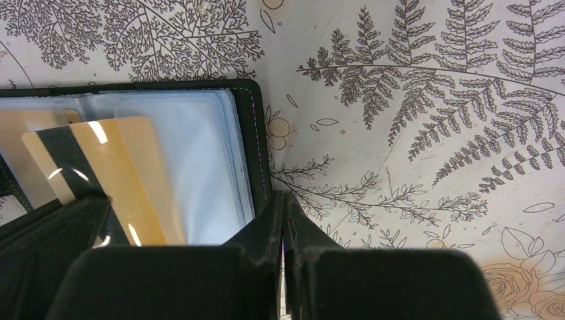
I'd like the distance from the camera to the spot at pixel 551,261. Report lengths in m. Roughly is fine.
about 0.15 metres
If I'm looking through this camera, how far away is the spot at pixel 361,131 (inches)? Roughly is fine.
about 5 inches
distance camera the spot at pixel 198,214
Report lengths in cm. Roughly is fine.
about 15 centimetres
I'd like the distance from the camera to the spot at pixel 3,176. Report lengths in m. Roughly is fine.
about 0.16 metres
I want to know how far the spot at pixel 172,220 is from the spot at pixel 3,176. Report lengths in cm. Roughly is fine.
about 10 centimetres
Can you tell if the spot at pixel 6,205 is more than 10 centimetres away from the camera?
yes
